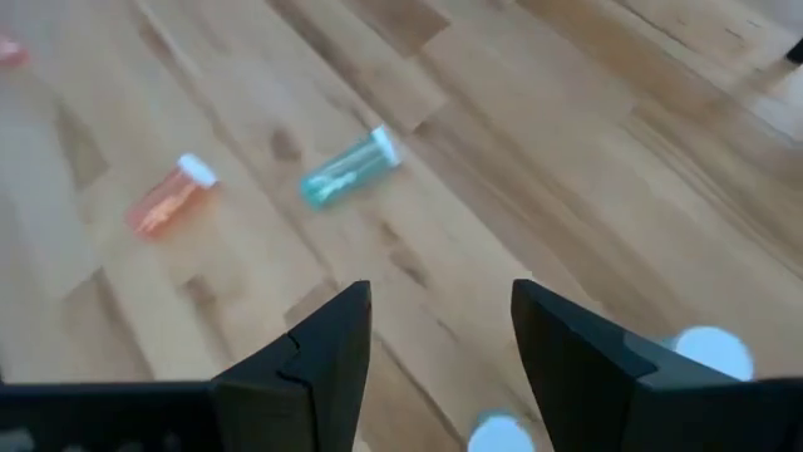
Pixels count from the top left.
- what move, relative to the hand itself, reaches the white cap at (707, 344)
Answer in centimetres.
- Right: 10.4 centimeters; down: 4.1 centimeters; forward: 3.4 centimeters
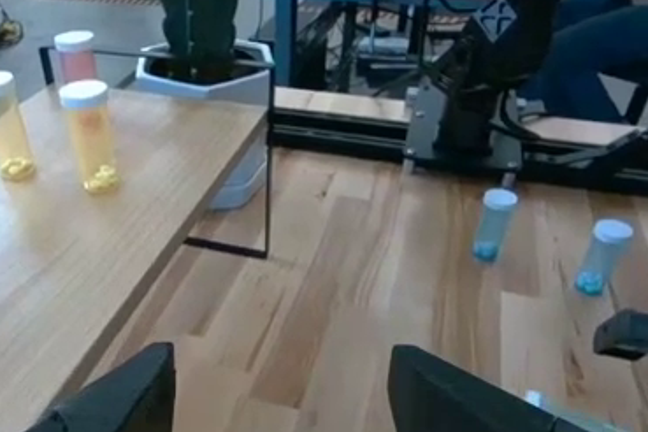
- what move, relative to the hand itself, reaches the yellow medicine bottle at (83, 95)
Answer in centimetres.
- Left: 9.7 centimeters; up: 4.1 centimeters; forward: 22.8 centimeters
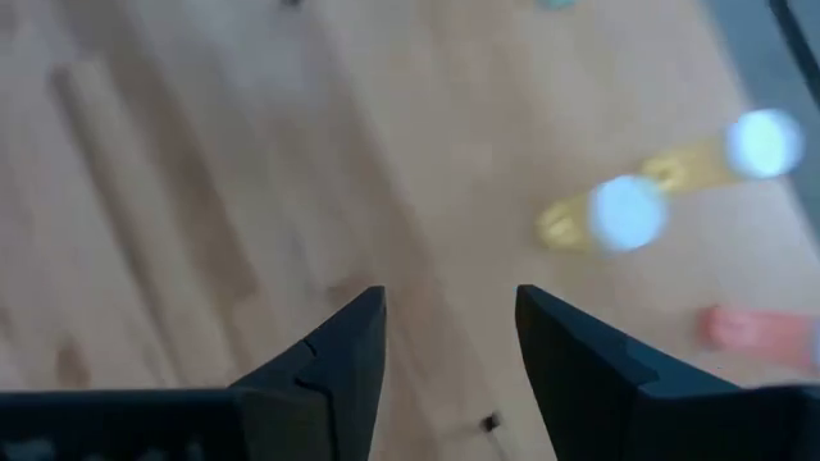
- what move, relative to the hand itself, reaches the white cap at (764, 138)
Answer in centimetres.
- Right: 12.3 centimeters; up: 3.4 centimeters; forward: 6.5 centimeters
